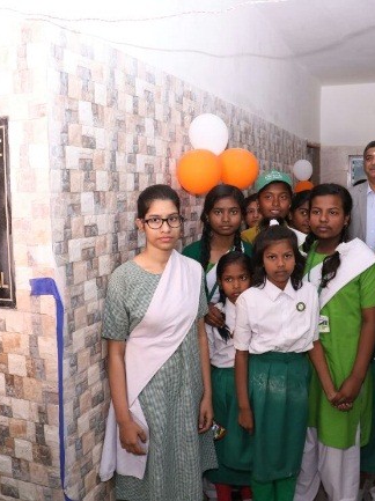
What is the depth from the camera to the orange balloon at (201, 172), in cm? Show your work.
Edge pixels: (198, 149), (198, 196)
True span across the view: about 22.7 cm
Span in pixels = 196 - 149 = 47 px
Focal length: about 480 px
Depth = focal length * true span / span in pixels = 480 * 22.7 / 47 = 231.8 cm
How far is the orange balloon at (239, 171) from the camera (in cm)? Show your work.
Edge pixels: (241, 148), (241, 190)
True span across the view: about 22.4 cm
Span in pixels = 190 - 148 = 42 px
Depth = focal length * true span / span in pixels = 480 * 22.4 / 42 = 256.0 cm
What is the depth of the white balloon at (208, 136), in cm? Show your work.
Edge pixels: (212, 113), (212, 153)
True span across the view: about 20.4 cm
Span in pixels = 153 - 113 = 40 px
Depth = focal length * true span / span in pixels = 480 * 20.4 / 40 = 244.8 cm
